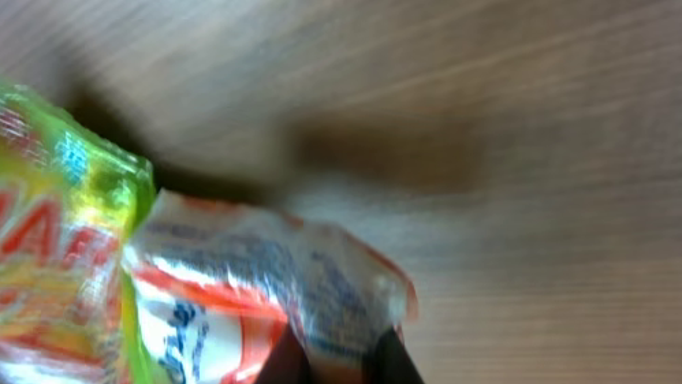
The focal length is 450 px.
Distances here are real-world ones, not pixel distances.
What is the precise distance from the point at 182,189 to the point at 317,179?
5.4 cm

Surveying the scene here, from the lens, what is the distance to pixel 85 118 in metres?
0.150

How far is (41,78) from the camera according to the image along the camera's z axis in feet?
0.474

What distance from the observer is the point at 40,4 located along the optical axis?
0.125 m

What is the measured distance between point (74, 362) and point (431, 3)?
0.167 meters

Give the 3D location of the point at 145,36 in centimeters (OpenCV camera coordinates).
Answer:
(-5.4, -4.3, 12.1)

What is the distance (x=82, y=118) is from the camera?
150mm

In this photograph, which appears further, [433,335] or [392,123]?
[433,335]

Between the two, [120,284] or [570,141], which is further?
[120,284]

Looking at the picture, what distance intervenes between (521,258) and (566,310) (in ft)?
0.082

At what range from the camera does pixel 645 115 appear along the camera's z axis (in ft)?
0.304

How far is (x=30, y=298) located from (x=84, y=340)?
2.3cm

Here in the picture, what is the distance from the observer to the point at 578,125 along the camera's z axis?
0.098 metres

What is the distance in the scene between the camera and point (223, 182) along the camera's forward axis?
0.485ft

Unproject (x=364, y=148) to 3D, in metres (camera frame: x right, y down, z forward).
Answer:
(0.006, -0.012, 0.121)

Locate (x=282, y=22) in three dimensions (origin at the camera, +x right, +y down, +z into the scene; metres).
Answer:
(-0.014, -0.041, 0.105)

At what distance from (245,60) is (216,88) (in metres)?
0.014

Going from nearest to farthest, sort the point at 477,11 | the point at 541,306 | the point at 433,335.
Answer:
the point at 477,11 → the point at 541,306 → the point at 433,335

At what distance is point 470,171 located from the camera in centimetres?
11.5

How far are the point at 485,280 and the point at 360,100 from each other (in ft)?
0.230

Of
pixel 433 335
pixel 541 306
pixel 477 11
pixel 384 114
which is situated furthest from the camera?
pixel 433 335

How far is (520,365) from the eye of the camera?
0.160 meters
